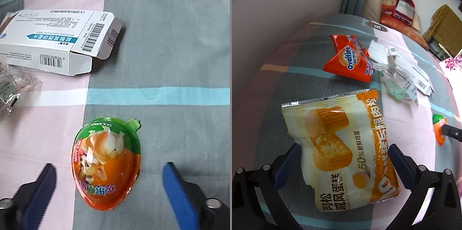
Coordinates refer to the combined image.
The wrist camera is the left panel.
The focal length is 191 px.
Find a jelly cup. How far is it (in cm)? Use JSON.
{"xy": [105, 163], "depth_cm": 12.1}
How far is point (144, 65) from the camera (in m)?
0.162
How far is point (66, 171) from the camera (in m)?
0.149
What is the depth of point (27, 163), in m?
0.159
